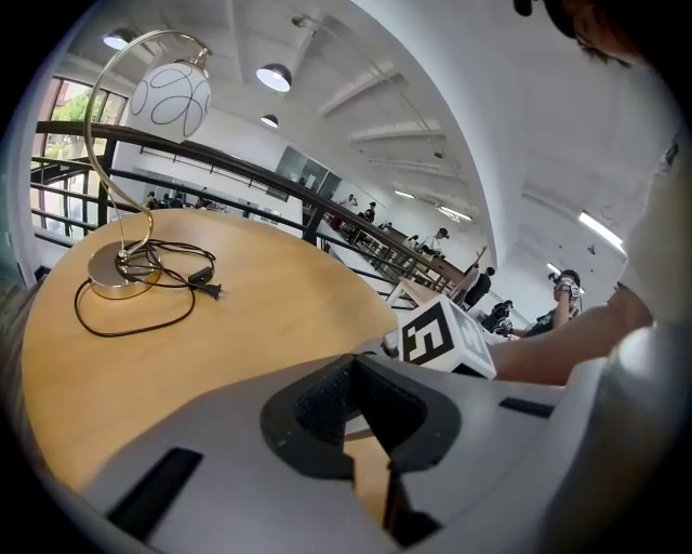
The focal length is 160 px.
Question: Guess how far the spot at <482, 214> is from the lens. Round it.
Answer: 213 cm, roughly.

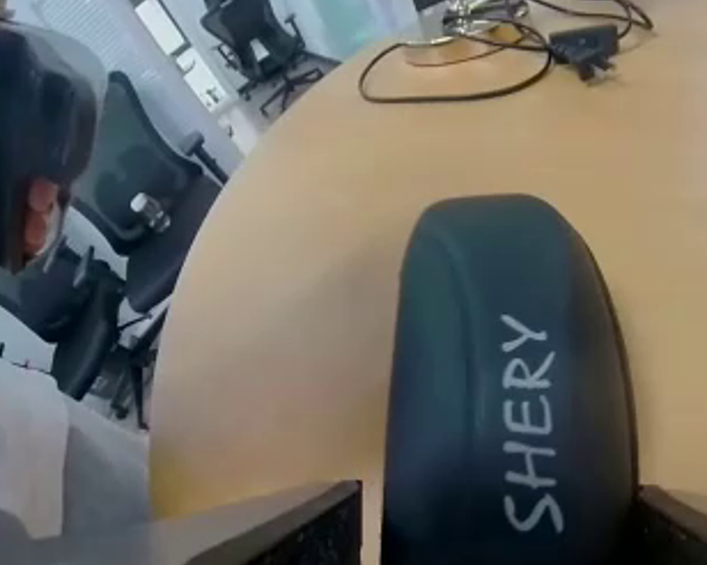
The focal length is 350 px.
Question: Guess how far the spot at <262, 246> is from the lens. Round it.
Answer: 29 cm, roughly.

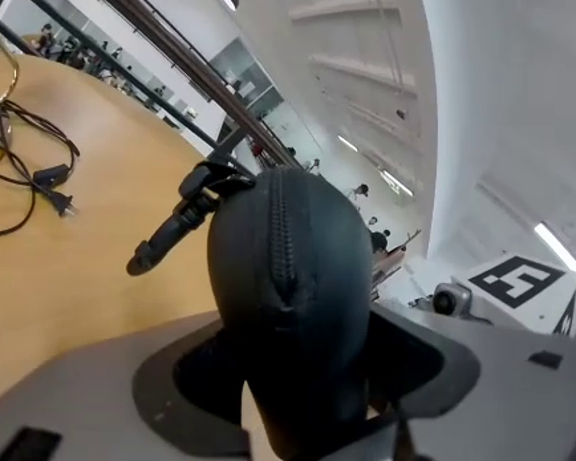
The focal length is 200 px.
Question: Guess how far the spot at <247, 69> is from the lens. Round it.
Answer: 474 cm, roughly.

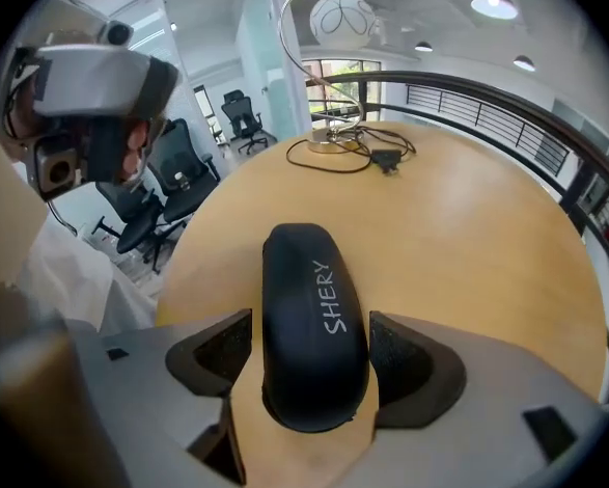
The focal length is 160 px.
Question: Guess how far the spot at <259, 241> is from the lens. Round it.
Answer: 20 cm, roughly.

